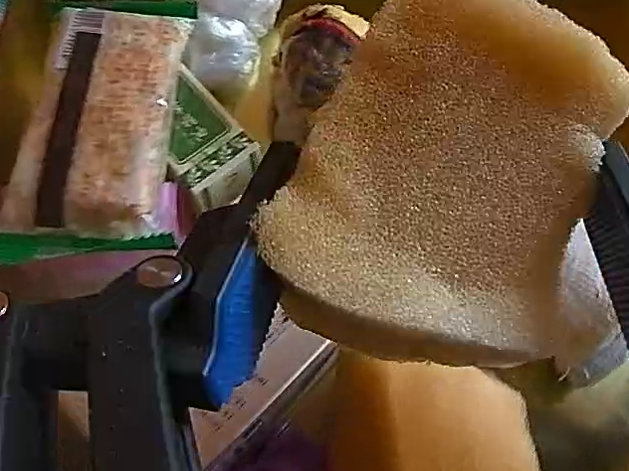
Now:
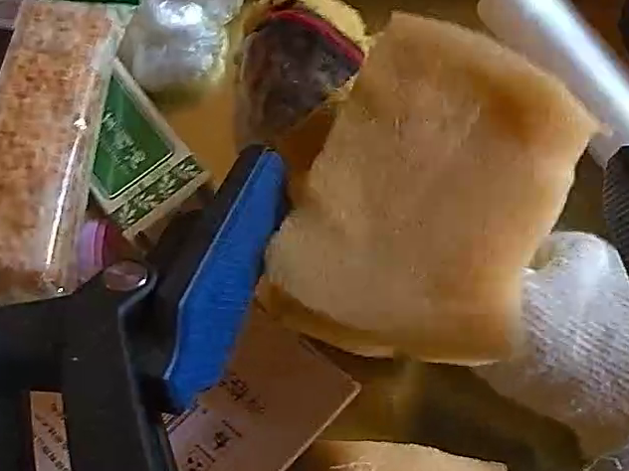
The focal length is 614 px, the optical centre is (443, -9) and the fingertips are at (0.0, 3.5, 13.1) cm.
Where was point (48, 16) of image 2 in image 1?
[127, 24]
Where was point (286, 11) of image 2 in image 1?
[317, 20]
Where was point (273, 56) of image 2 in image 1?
[307, 53]
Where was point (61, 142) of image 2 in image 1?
[149, 114]
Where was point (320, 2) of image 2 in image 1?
[341, 14]
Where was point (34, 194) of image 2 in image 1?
[131, 150]
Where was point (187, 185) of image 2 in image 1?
[241, 152]
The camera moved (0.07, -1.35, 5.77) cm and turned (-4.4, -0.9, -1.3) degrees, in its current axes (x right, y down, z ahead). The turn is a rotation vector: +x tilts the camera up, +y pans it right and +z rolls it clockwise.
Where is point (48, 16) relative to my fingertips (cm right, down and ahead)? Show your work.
Same point in image 1: (127, 24)
Lens distortion: too large to triangulate
Depth ≈ 15.2 cm
Right of the camera ≈ -11.5 cm
Down from the camera ≈ 0.7 cm
Offset = (right, down, depth) - fingertips = (-11.5, 0.7, 15.2) - (0.0, 3.5, 13.1) = (-11.5, -2.8, 2.1) cm
Would closing now pinch that exact spot? no
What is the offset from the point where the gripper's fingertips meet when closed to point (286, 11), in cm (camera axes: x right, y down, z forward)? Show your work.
Same point in image 1: (317, 20)
Lens distortion: small
Corrected for the turn = (317, 20) rotated by (4.4, 0.9, 1.3) degrees = (327, -30)
Disparity in x = 327 - 286 = 41 px
Pixels from centre = 327 - 443 = -116 px
Depth = (focal length · move right - pixels from centre · move ahead) / disparity = (614 · 0.07 - (-116) · 5.77) / 41 = (42.98 - (-669.32)) / 41 = 712.3 / 41 = 17.4 cm
Right of the camera ≈ -4.6 cm
Down from the camera ≈ 0.6 cm
Offset = (right, down, depth) - fingertips = (-4.6, 0.6, 17.4) - (0.0, 3.5, 13.1) = (-4.6, -2.9, 4.3) cm
Would closing now pinch that exact spot? no
